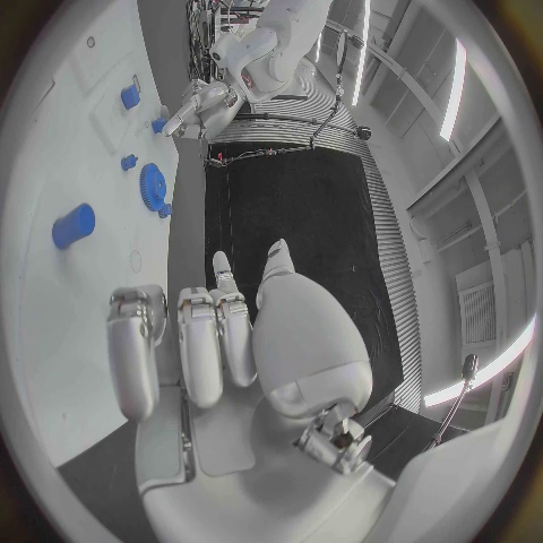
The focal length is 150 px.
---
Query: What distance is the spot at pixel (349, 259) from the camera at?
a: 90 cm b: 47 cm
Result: a: 90 cm
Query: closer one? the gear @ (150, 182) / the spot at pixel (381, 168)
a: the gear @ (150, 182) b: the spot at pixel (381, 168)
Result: a: the gear @ (150, 182)
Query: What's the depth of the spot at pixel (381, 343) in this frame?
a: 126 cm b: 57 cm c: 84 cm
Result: c: 84 cm
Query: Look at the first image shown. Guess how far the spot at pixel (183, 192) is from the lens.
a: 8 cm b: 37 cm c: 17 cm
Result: b: 37 cm
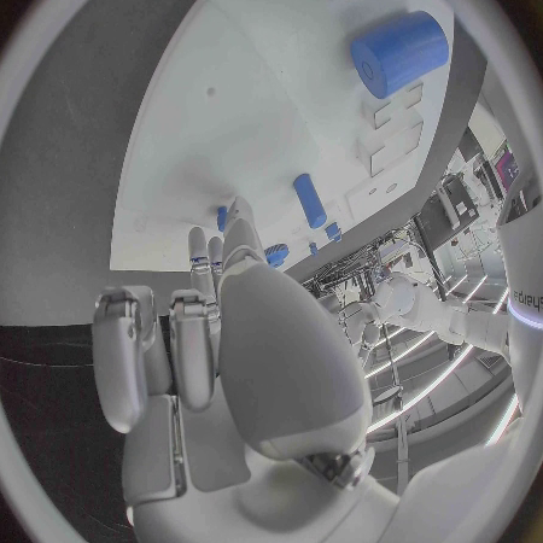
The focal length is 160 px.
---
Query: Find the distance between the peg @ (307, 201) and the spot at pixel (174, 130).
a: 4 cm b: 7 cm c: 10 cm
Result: c: 10 cm
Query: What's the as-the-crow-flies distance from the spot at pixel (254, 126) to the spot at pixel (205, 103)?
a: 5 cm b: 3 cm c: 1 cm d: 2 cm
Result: b: 3 cm
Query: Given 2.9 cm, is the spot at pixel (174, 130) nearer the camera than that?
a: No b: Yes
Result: a: No
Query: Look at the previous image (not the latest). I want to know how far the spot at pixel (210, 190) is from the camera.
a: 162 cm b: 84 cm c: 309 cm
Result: b: 84 cm
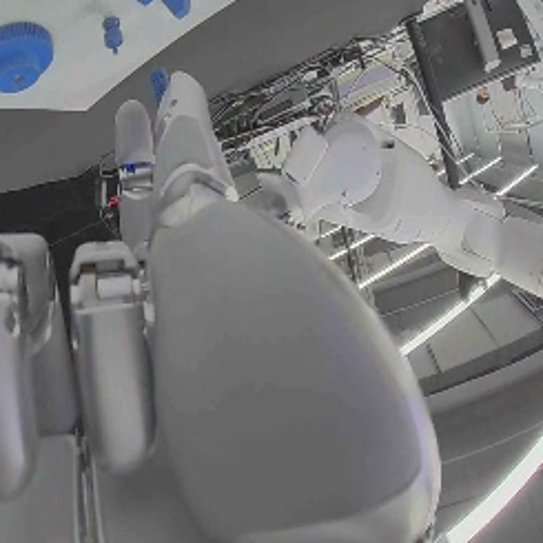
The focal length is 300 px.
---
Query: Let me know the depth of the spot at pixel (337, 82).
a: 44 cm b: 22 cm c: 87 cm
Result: c: 87 cm
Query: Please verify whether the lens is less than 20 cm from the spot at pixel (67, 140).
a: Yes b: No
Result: b: No
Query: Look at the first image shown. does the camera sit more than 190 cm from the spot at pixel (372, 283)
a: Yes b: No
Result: b: No
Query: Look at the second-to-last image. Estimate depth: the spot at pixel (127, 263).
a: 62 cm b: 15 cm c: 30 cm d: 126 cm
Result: b: 15 cm
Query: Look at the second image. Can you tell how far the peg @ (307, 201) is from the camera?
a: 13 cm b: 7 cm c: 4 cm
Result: a: 13 cm
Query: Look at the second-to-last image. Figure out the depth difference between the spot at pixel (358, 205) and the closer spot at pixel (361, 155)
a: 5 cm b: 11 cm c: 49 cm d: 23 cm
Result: b: 11 cm
